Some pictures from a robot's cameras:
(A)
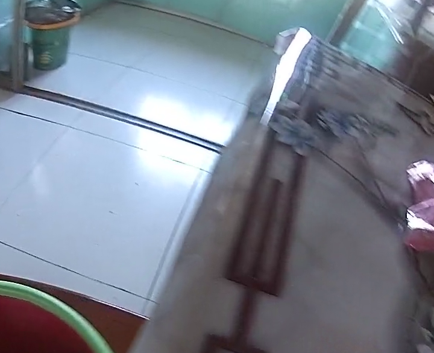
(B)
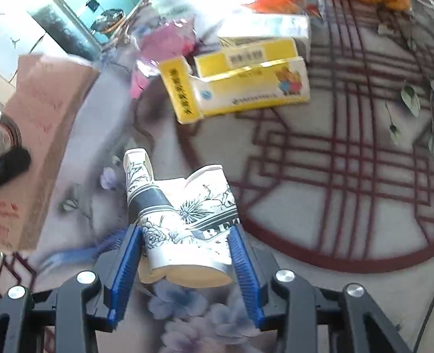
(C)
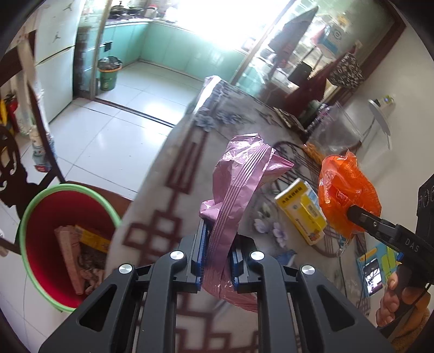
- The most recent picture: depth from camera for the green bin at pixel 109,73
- 115.9 cm
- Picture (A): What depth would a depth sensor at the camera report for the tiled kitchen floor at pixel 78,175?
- 128.5 cm
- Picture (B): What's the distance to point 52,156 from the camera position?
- 13.8 cm
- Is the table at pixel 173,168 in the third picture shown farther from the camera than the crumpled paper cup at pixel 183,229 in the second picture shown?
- yes
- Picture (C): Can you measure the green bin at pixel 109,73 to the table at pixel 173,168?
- 174.5 cm
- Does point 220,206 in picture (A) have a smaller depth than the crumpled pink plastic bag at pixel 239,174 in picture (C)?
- no
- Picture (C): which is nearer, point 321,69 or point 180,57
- point 321,69
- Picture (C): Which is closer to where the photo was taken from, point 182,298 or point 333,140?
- point 182,298
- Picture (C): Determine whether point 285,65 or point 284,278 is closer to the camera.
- point 284,278
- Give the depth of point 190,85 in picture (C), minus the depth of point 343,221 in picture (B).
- 185.6 cm
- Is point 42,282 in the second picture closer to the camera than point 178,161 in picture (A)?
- yes
